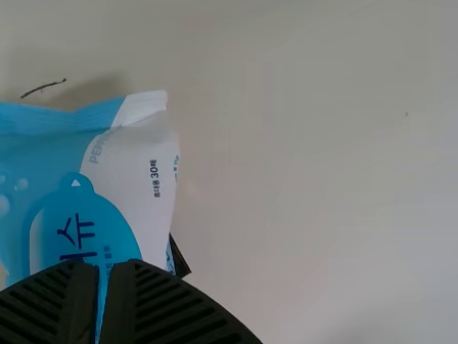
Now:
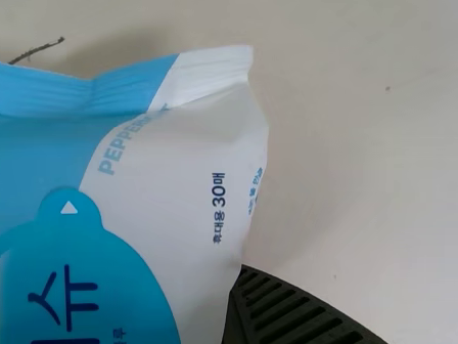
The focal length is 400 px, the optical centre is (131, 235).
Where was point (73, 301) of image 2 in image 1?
[81, 232]
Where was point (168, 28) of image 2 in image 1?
[134, 79]
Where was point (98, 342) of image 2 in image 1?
[96, 254]
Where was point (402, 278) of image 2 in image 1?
[277, 243]
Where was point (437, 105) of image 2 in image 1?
[292, 137]
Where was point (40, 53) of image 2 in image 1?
[51, 88]
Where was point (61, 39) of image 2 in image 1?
[66, 80]
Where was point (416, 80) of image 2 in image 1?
[280, 121]
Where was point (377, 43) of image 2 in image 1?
[257, 98]
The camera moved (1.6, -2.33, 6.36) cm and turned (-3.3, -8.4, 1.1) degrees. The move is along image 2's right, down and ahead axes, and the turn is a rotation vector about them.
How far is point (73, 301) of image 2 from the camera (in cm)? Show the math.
Match in image 1: (81, 232)
Lens distortion: small
Without the rotation = (81, 232) rotated by (3.3, 8.4, -1.1) degrees = (140, 209)
Parallax in y = 209 - 301 = -92 px
Pixels from centre = 209 - 235 = -26 px
Depth = (focal length * move down - pixels from centre * move ahead) / parallax = (400 * (-2.33) - (-26) * 6.36) / (-92) = (-932 - (-165.36)) / (-92) = -766.64 / (-92) = 8.3 cm
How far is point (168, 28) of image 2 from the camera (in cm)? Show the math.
Match in image 1: (134, 79)
Lens distortion: small
Without the rotation = (134, 79) rotated by (3.3, 8.4, -1.1) degrees = (191, 49)
Parallax in x = 191 - 168 = 23 px
Pixels from centre = 191 - 131 = 60 px
Depth = (focal length * move right - pixels from centre * move ahead) / parallax = (400 * 1.6 - 60 * 6.36) / 23 = (640 - 381.6) / 23 = 258.4 / 23 = 11.2 cm
